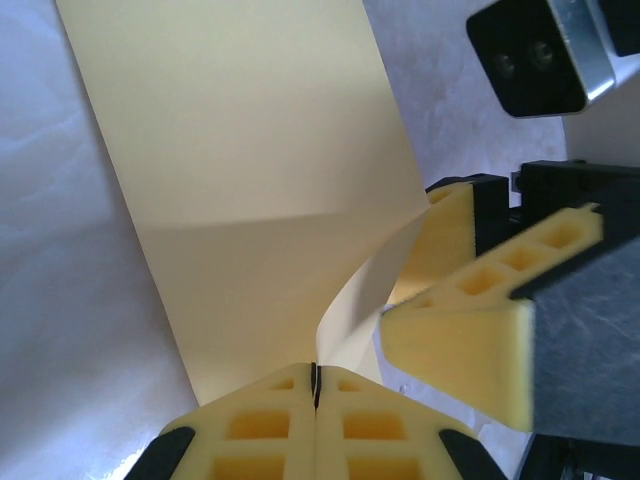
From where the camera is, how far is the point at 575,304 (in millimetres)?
85

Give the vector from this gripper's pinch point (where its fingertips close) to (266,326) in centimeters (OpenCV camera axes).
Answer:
(-1.7, -0.6, 4.1)

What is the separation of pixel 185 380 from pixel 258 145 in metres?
0.082

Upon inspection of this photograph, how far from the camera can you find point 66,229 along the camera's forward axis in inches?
4.36

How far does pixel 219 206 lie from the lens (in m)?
0.129

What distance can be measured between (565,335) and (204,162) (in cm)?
11.0

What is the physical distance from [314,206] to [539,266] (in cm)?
7.1

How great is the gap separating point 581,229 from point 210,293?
107mm

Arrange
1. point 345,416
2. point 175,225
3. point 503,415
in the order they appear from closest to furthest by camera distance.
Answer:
1. point 345,416
2. point 503,415
3. point 175,225

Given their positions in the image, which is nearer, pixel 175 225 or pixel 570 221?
pixel 570 221

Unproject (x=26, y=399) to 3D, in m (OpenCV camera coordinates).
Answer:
(-0.075, 0.041, 0.102)

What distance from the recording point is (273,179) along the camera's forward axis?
0.435 feet

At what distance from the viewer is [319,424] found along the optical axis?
6.5 centimetres

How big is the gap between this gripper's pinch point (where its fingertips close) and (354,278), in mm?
49

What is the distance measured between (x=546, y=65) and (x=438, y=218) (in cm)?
6.1

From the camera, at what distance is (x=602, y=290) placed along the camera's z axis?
0.085 meters

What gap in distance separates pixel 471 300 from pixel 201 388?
9.1 centimetres

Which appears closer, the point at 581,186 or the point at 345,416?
the point at 345,416

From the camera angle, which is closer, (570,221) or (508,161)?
(570,221)

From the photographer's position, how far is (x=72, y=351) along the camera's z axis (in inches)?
4.31

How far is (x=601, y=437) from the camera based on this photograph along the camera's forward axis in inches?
3.77

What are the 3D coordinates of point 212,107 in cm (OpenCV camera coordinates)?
(-3.3, -4.4, 12.7)

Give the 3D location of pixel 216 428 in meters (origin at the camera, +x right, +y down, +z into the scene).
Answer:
(-0.016, 0.030, 0.064)

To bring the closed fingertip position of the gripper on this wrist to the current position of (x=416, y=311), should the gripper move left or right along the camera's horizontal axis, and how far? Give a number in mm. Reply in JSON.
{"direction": "right", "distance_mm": 26}

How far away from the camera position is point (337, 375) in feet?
0.276

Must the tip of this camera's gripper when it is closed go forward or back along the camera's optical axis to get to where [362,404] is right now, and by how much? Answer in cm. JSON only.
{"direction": "back", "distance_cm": 2.2}

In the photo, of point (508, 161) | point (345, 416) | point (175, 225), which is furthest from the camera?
point (508, 161)
